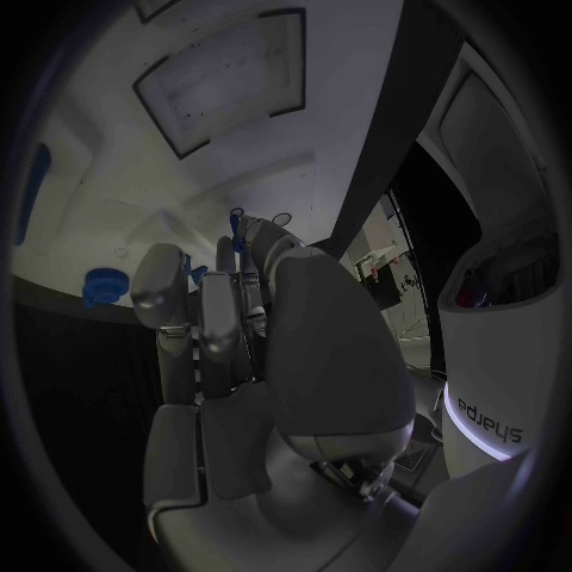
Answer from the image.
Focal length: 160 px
> what depth is the surface at (354,132) at
[A] 9.7 cm [B] 4.8 cm
A
> what depth is the surface at (163,181) at
[A] 2.8 cm [B] 4.0 cm [C] 5.8 cm [D] 8.3 cm
D
> what depth is the surface at (192,179) at
[A] 2.1 cm [B] 20.0 cm [C] 4.4 cm [D] 9.4 cm
D
> what depth is the surface at (341,235) at
[A] 199.1 cm [B] 28.4 cm [C] 54.3 cm [D] 104.0 cm
B
> what depth is the surface at (390,216) at
[A] 311.0 cm [B] 209.7 cm
B
> what depth is the surface at (267,145) at
[A] 1.9 cm [B] 4.2 cm [C] 9.3 cm
C
> Report the depth value at the surface at (396,271).
[A] 317.6 cm [B] 153.2 cm
A
